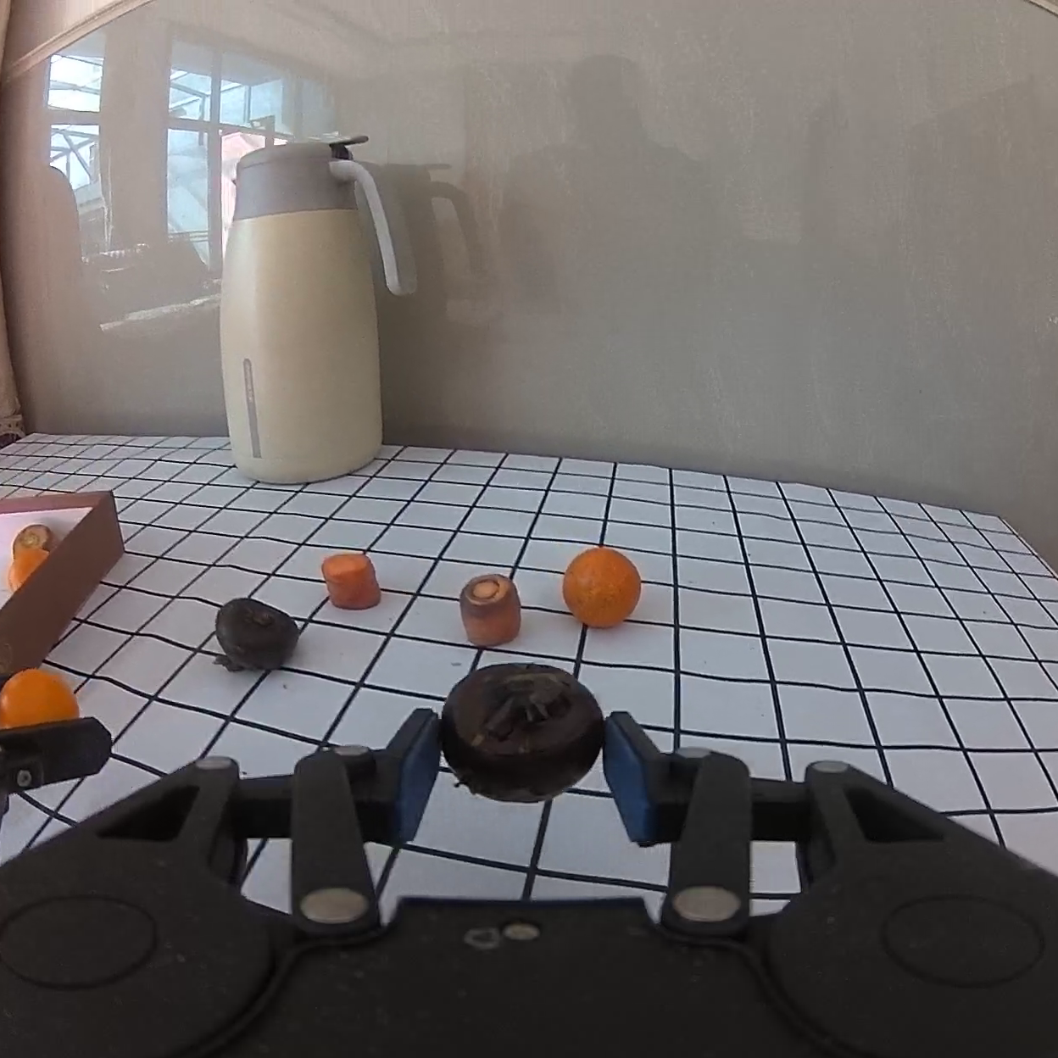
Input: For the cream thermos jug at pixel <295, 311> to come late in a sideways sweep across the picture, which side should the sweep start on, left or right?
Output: Right
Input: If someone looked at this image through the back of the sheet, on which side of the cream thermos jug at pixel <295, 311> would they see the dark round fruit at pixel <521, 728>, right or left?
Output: Left
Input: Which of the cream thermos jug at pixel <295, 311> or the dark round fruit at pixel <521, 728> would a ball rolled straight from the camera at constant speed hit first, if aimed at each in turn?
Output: The dark round fruit
